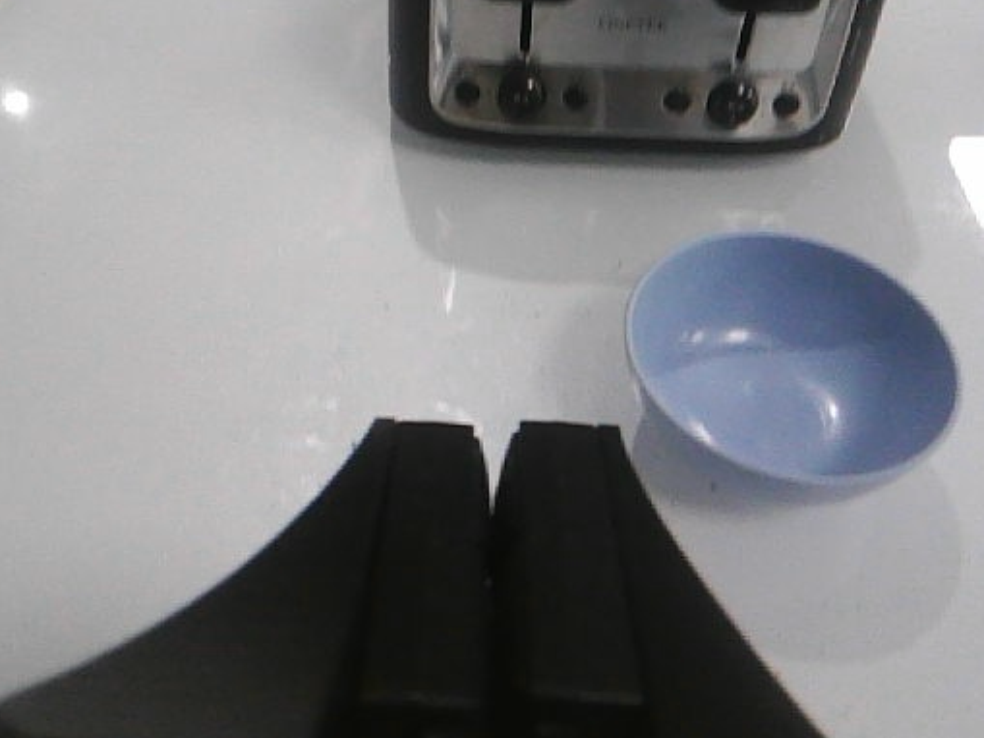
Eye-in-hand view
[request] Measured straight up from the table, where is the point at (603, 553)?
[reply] Approx. 275 millimetres
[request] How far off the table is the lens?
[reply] Approx. 358 millimetres
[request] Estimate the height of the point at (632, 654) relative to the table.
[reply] Approx. 281 millimetres
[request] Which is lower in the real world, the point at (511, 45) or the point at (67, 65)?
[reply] The point at (67, 65)
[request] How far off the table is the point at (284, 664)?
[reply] Approx. 288 millimetres
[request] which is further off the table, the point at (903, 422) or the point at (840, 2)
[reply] The point at (840, 2)
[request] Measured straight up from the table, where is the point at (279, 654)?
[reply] Approx. 287 millimetres
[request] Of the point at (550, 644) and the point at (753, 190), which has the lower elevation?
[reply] The point at (753, 190)
